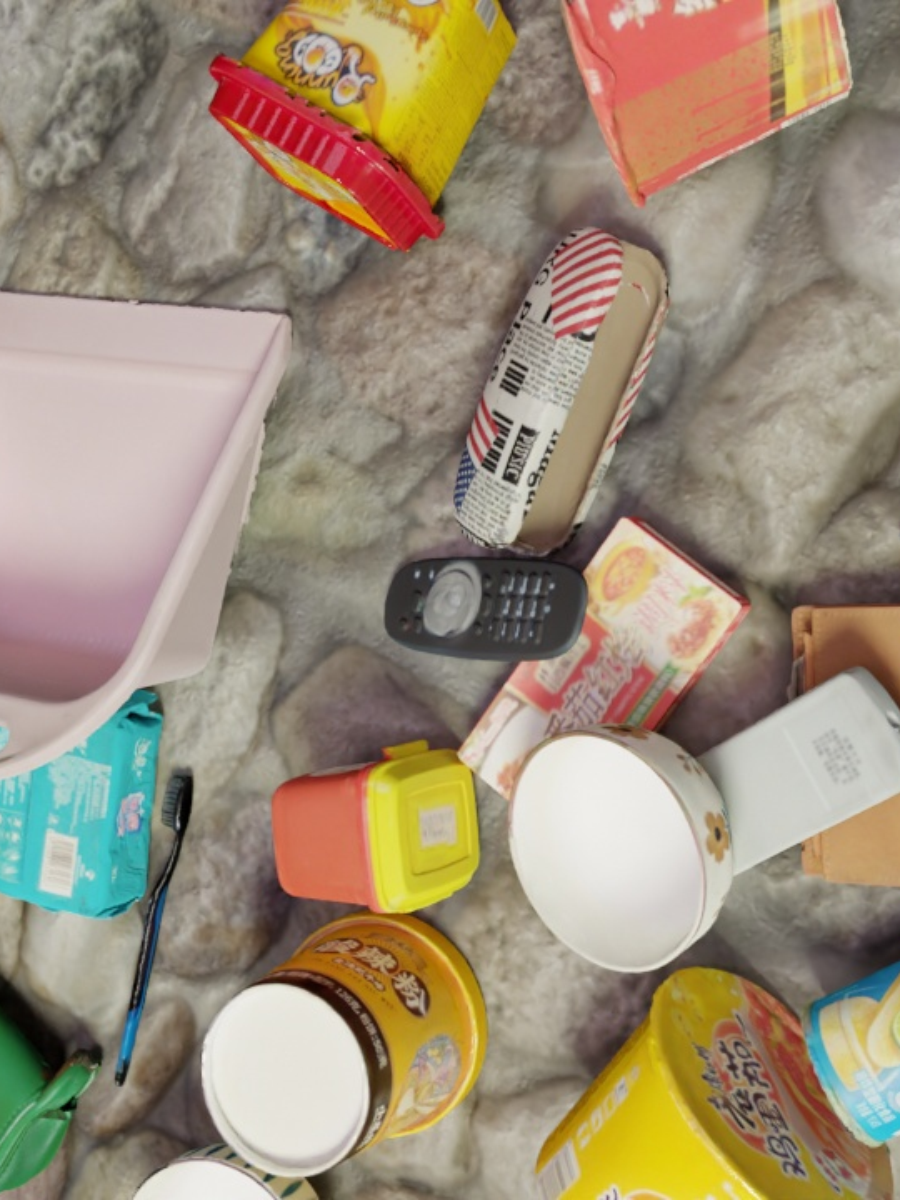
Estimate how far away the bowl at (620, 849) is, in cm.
70.9
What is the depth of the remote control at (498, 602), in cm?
76.9
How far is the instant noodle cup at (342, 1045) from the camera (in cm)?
77.2
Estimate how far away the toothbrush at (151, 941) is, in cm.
87.3
